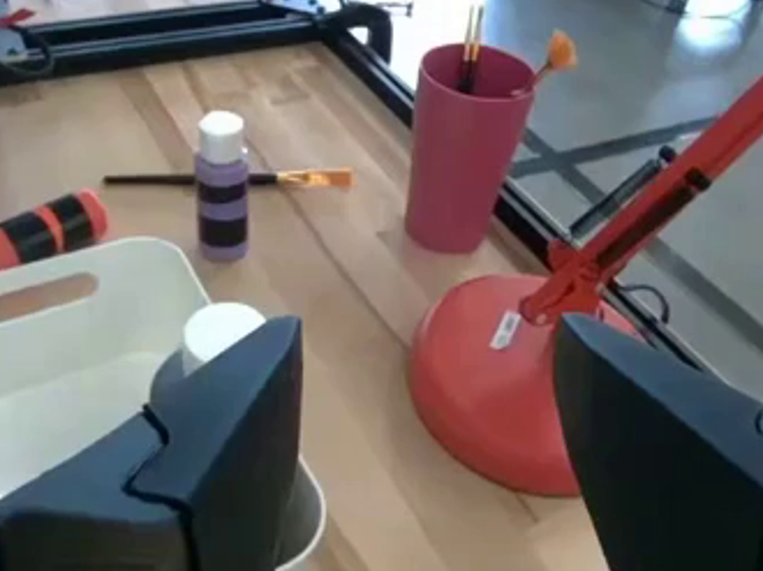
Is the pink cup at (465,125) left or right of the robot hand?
right
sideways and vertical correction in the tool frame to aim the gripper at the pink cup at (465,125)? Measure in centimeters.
4.6 centimeters to the right; 5.2 centimeters down
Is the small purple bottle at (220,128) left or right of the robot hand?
left
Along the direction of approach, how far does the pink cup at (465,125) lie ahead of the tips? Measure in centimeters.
36.5 centimeters
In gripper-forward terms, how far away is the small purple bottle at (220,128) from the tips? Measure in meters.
0.342 meters
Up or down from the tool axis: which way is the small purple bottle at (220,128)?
down
